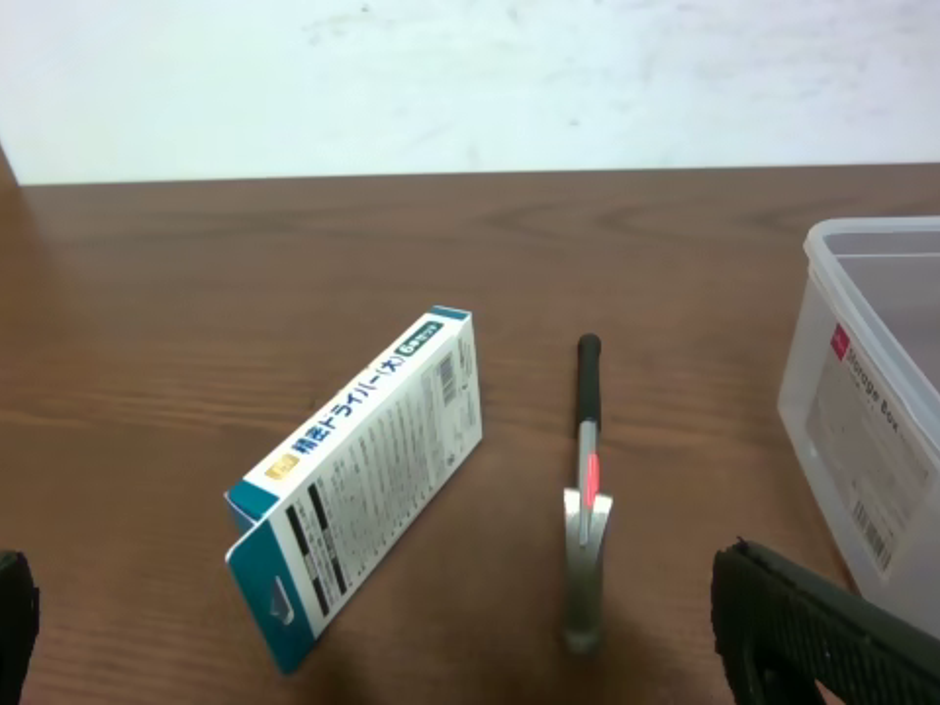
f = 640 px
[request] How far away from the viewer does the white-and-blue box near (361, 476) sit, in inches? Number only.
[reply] 9.6
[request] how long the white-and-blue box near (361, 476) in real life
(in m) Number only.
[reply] 0.146
